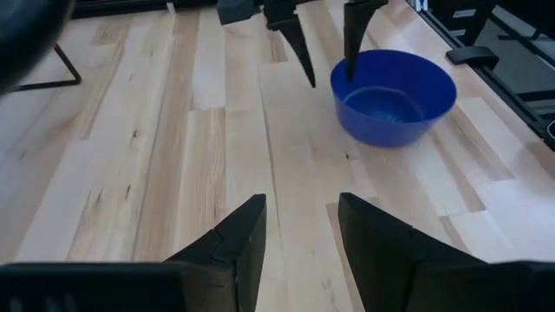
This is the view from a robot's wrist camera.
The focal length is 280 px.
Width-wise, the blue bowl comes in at 11.8 centimeters.
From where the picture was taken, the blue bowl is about 32.6 centimeters away.
